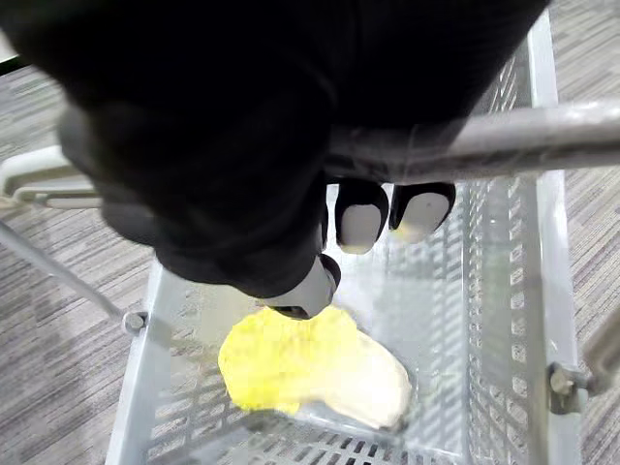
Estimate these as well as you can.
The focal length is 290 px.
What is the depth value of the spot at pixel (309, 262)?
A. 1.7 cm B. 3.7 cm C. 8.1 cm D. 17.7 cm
C. 8.1 cm
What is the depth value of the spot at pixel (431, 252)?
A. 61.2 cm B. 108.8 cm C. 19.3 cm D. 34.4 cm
D. 34.4 cm
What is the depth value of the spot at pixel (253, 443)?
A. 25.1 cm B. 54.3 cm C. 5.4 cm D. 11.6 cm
A. 25.1 cm
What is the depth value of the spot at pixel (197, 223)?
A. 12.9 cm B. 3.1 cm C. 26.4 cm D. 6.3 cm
D. 6.3 cm
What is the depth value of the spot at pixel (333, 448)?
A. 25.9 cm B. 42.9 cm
A. 25.9 cm
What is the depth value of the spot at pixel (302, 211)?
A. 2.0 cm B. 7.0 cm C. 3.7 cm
B. 7.0 cm
